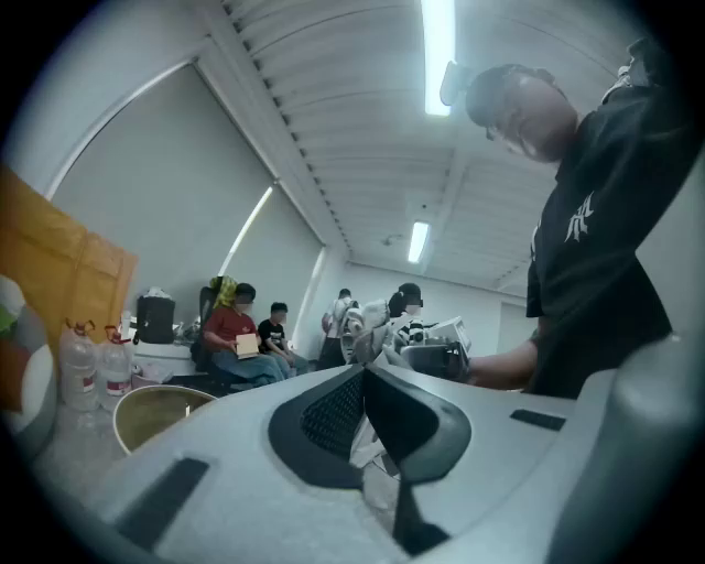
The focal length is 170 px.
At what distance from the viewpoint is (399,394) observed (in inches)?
3.14

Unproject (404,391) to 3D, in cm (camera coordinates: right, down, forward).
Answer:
(2.4, 5.7, 7.6)

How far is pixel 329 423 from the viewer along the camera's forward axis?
2.95 inches

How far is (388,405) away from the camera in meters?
0.09

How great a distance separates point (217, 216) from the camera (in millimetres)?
1744

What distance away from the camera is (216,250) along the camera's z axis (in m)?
1.81

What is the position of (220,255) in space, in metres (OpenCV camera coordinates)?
(-1.867, -0.372, 1.866)

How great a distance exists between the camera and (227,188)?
1781 millimetres

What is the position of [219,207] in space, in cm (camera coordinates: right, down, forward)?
(-186.7, -100.7, 174.5)

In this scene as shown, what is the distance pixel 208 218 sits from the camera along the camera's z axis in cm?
164.5

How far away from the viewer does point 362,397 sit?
102 millimetres

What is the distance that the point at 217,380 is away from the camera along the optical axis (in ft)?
3.45
